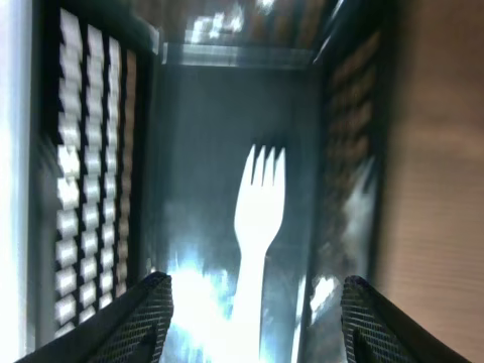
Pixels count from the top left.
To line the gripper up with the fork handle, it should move 0.5 centimetres to the left and 8.2 centimetres down.
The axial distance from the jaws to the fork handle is 8.3 centimetres.
